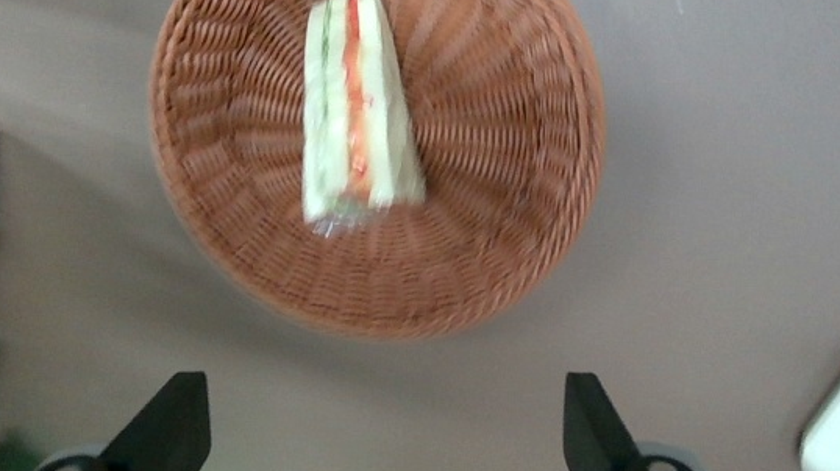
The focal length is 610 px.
Distance from the end of the fingers to the reddish-brown wicker basket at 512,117, please. -> About 28.0 cm.
How far left or right should I steer the arm to line up with the sandwich? -> For the sandwich: 3.2 cm to the left.
How far ahead, along the approach direction, is the sandwich from the gripper fingers? -> Around 19.0 cm to go.
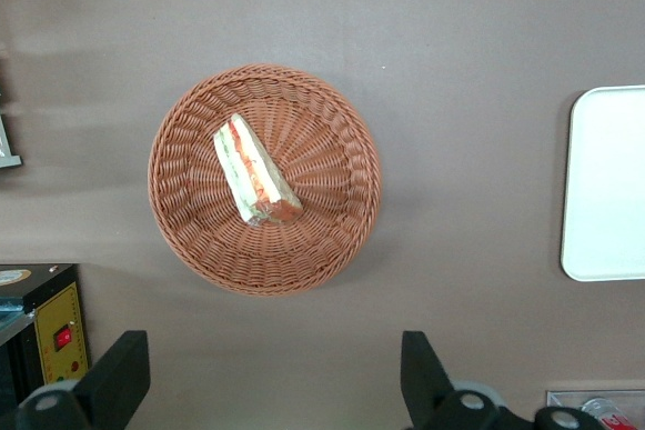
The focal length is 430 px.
Distance from the end of the fingers to the sandwich, please. -> About 34.3 cm.
How far left or right should I steer the arm to line up with the basket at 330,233? -> For the basket: 4.1 cm to the right.
How far ahead, along the approach direction, is the basket from the gripper fingers? -> Around 41.7 cm to go.
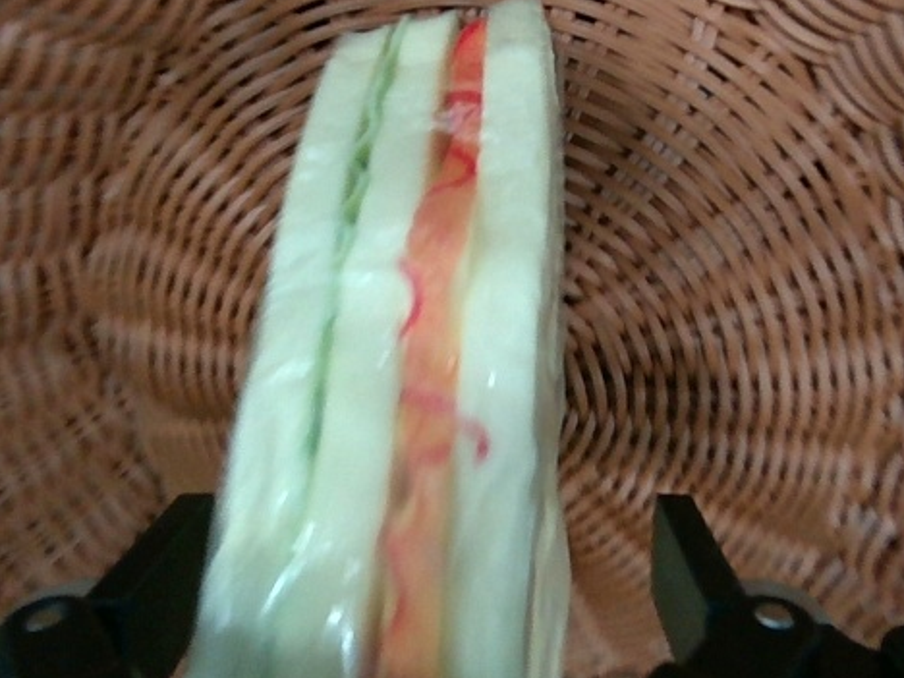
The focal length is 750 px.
Distance from the end of the fingers to the triangular white-bread sandwich at 406,429, please. -> About 5.7 cm.
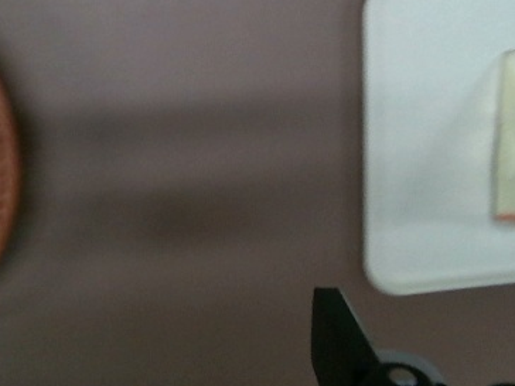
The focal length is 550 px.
Distance from the end of the fingers to the tray at 433,241, please. -> About 36.1 cm.
